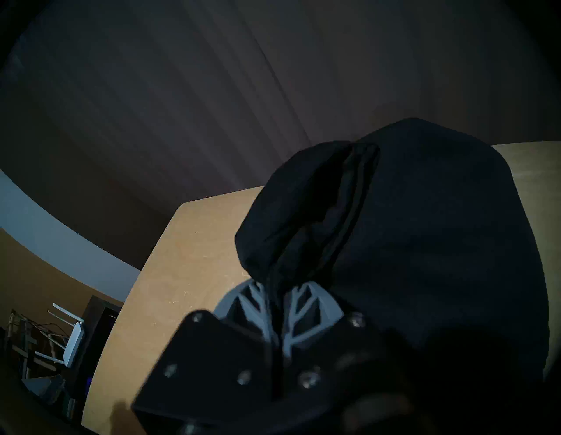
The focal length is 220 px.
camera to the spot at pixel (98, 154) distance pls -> Approximately 1445 mm.
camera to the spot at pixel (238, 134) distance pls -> Approximately 949 mm.
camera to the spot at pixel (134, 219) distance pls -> Approximately 1862 mm.
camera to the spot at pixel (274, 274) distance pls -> Approximately 100 mm.
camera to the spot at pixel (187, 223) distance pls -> Approximately 415 mm.
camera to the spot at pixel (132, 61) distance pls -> Approximately 755 mm.
